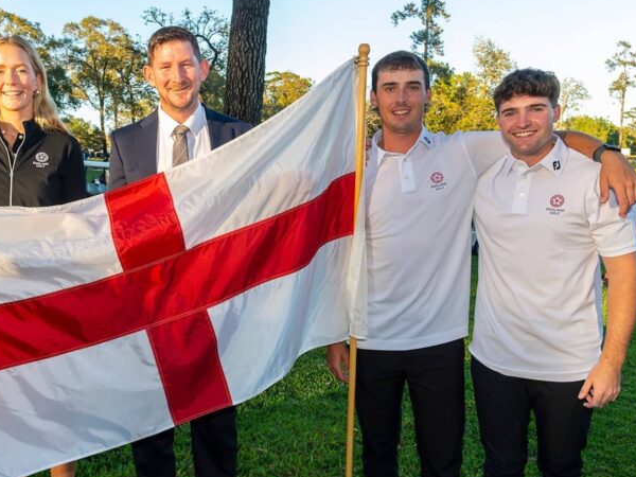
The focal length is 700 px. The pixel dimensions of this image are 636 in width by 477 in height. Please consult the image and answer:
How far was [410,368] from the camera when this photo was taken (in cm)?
333

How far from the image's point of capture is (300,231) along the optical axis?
3.42m

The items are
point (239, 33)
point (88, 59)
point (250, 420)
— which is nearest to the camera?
point (250, 420)

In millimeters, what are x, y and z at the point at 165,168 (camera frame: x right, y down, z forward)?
(-742, -344, 3383)

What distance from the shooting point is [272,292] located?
3368mm

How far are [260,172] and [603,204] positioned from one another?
146cm

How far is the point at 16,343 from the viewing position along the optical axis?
298cm

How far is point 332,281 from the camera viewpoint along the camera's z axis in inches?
138

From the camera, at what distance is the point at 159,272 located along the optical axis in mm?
3190

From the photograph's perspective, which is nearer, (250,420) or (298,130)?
(298,130)

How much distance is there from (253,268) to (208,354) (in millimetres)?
461

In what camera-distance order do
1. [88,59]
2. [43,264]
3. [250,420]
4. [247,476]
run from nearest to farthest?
1. [43,264]
2. [247,476]
3. [250,420]
4. [88,59]

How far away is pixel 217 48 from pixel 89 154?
18.6 meters

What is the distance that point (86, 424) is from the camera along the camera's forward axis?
3.09 metres

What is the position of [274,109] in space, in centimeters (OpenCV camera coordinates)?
(-366, -1038, 5739)

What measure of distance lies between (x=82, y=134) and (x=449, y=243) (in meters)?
56.8

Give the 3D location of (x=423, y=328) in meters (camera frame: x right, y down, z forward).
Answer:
(0.48, 0.41, 3.28)

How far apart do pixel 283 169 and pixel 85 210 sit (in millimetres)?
940

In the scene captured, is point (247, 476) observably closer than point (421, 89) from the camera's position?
No

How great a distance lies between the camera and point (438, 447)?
3374mm

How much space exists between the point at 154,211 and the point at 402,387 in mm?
1457

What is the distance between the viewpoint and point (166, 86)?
326cm

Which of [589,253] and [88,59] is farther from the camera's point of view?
[88,59]
